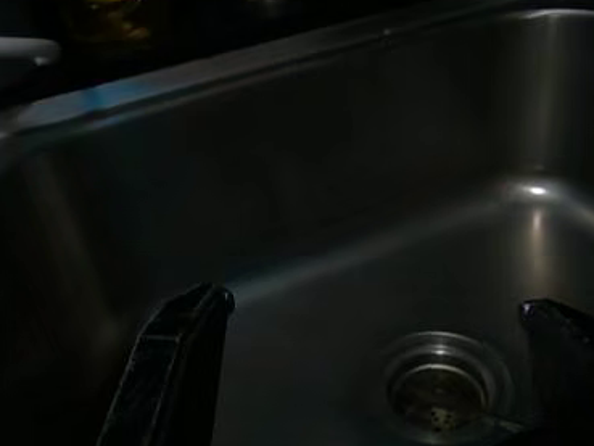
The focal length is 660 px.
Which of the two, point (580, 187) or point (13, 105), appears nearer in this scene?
point (13, 105)

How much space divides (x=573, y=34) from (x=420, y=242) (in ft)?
0.72

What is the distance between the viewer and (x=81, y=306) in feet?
1.54

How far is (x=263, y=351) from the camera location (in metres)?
0.53

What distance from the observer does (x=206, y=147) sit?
49.7cm

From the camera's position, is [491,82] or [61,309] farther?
[491,82]

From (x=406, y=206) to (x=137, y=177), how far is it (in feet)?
0.79

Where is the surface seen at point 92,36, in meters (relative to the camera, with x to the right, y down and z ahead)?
(-0.157, -0.143, 0.509)

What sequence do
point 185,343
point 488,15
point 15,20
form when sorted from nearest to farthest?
point 185,343 → point 15,20 → point 488,15

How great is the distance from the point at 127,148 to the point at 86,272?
3.67 inches

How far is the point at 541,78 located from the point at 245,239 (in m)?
0.29

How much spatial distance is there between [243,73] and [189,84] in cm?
4.2

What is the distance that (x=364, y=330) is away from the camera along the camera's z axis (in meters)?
0.53

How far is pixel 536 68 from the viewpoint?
555mm

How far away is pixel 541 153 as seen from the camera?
58.8 cm

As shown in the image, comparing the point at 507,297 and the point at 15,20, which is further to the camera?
the point at 507,297

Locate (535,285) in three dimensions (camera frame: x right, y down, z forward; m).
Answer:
(0.204, 0.054, 0.548)

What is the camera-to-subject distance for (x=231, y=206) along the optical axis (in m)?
0.53

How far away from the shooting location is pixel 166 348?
0.09 metres

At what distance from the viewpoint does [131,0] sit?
1.686 ft

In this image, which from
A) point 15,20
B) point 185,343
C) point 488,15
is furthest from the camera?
point 488,15

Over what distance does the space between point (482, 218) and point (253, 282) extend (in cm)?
22.1

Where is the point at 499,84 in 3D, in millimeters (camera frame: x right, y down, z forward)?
(177, -121, 563)
